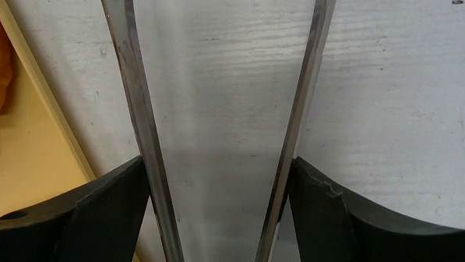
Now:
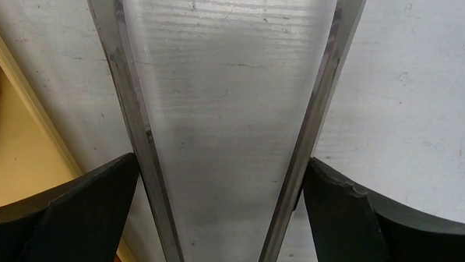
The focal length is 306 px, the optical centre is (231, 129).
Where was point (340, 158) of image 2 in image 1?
[321, 131]
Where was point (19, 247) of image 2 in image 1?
on the gripper
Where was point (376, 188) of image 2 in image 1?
[365, 164]
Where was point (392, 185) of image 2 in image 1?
[383, 162]
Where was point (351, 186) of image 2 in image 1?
on the gripper
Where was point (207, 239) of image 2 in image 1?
[192, 216]
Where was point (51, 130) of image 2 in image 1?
[51, 103]
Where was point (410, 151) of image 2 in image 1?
[400, 123]
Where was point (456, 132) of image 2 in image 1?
[452, 100]
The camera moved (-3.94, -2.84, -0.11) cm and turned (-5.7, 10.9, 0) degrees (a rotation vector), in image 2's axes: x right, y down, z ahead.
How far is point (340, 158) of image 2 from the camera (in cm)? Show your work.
In image 1: (321, 131)
Lens distortion: small
Without the rotation = (321, 131) rotated by (5.7, -10.9, 0) degrees = (261, 101)
Parallax in x = 261 - 340 = -79 px
Pixels from centre = 261 - 231 = 30 px
Depth = (focal length * move right - pixels from centre * move ahead) / parallax = (306 * (-3.94) - 30 * (-0.11)) / (-79) = (-1205.64 - (-3.3)) / (-79) = -1202.34 / (-79) = 15.2 cm
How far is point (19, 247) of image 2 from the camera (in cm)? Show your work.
In image 1: it moves with the camera, so can't triangulate
Estimated depth ≈ 6.9 cm
